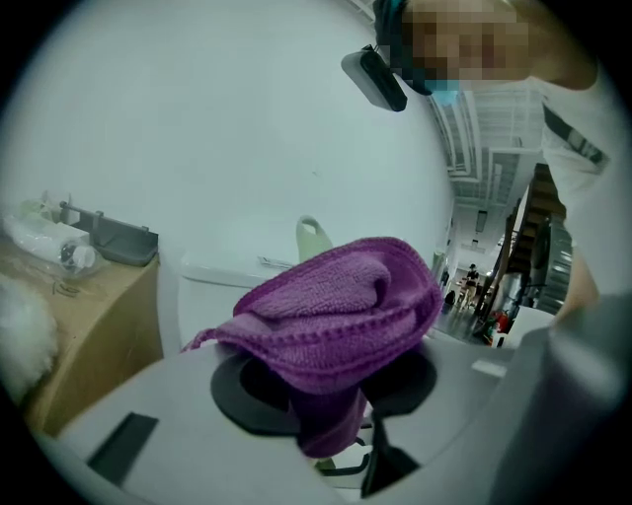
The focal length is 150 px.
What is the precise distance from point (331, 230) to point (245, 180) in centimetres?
38.0

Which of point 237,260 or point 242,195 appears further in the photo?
point 242,195

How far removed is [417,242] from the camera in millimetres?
1279

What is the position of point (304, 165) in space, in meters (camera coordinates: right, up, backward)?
(-0.046, 0.319, -0.498)

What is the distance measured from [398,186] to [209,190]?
1045 mm

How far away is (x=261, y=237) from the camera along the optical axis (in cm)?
46.9

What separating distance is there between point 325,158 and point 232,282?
21.86 inches

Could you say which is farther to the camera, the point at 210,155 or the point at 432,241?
the point at 432,241

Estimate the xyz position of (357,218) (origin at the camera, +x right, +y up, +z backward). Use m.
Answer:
(0.200, 0.166, -0.708)

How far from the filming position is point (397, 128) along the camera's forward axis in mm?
775

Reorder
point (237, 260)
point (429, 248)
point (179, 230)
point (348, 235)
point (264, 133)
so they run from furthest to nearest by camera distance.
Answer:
point (429, 248)
point (348, 235)
point (264, 133)
point (179, 230)
point (237, 260)

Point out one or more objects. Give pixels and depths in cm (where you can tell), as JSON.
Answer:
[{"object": "cardboard box", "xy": [100, 324]}, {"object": "white toilet tank", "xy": [213, 295], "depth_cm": 22.5}, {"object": "purple cloth", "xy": [336, 310], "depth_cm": 6.7}, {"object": "toilet brush handle", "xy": [312, 237]}]

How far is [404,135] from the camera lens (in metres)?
0.84

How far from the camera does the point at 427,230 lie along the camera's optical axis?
141.8 cm

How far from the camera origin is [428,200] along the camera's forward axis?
1.29m

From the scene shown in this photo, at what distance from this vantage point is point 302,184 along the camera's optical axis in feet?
1.68

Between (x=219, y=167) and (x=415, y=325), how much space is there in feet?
1.71

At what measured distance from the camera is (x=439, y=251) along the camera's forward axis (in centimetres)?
178.1
